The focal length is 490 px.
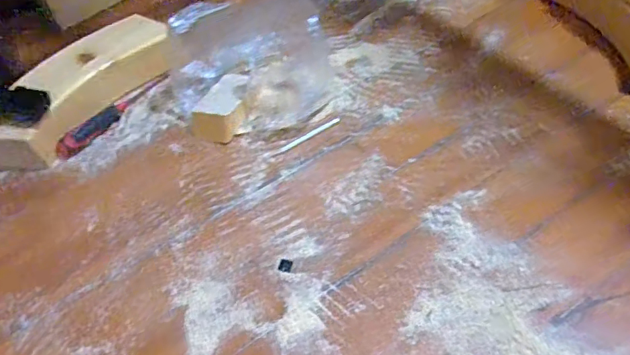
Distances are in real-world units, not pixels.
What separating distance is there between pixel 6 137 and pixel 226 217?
13.31 inches

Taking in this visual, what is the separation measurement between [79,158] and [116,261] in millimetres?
200

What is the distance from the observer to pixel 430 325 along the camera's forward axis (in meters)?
0.547

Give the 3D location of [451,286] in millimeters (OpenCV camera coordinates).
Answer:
(158, 127, 573)

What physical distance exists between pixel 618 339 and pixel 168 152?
0.622 metres

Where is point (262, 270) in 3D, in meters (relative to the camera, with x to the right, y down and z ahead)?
(-0.064, 0.114, 0.602)

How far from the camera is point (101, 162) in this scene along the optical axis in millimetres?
731

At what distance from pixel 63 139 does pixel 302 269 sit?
421 millimetres

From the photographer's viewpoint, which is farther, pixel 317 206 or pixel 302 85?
pixel 302 85

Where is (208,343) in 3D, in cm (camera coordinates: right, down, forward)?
(-12.0, 18.6, 54.7)

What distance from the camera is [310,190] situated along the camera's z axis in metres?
0.677

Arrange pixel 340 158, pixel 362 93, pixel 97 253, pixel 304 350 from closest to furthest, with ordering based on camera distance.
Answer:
1. pixel 304 350
2. pixel 97 253
3. pixel 340 158
4. pixel 362 93

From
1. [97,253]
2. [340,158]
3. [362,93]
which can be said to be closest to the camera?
[97,253]

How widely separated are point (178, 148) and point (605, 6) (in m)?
0.731

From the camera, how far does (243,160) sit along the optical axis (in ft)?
2.352

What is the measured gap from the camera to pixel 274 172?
27.59 inches

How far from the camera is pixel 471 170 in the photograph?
2.222 ft

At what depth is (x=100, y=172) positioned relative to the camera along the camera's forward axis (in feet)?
2.360

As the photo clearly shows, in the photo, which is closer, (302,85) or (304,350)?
(304,350)

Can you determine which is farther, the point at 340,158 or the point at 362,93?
the point at 362,93

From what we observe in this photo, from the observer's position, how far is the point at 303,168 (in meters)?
0.703

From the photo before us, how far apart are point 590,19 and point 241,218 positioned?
0.687 metres

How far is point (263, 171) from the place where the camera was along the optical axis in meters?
0.703
